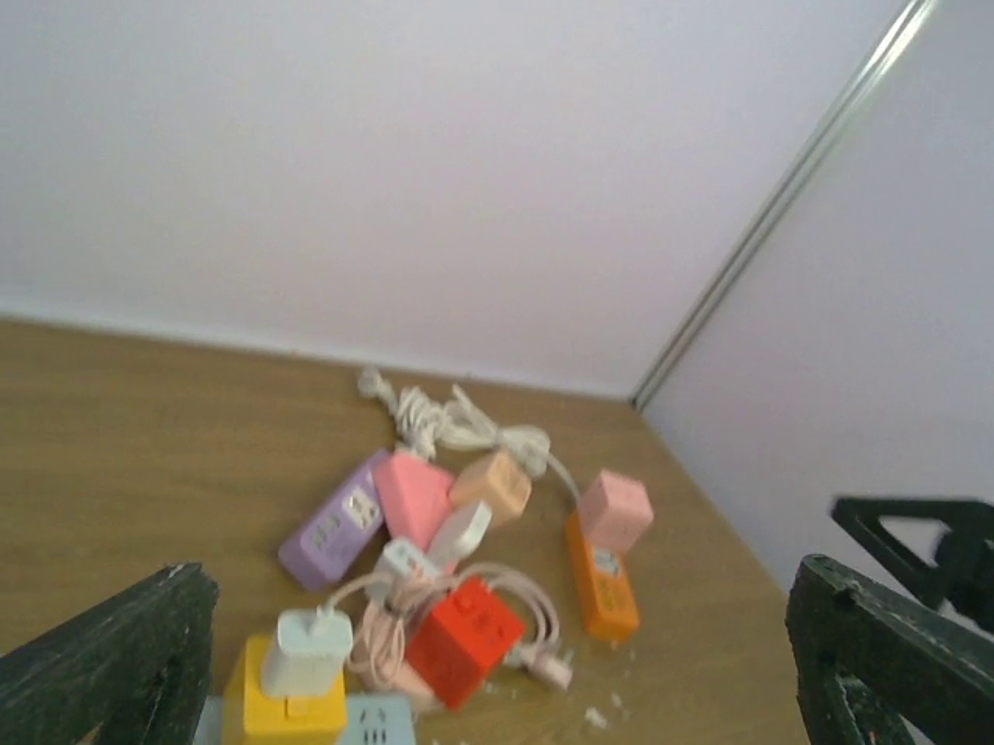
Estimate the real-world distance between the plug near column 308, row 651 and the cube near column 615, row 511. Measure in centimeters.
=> about 39.7 cm
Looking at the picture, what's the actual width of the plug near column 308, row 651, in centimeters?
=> about 4.5 cm
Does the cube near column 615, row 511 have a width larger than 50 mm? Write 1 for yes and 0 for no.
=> 1
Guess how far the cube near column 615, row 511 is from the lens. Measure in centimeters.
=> about 65.4 cm
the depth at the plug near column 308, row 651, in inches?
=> about 13.1 in
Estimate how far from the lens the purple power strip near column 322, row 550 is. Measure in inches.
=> about 19.8 in
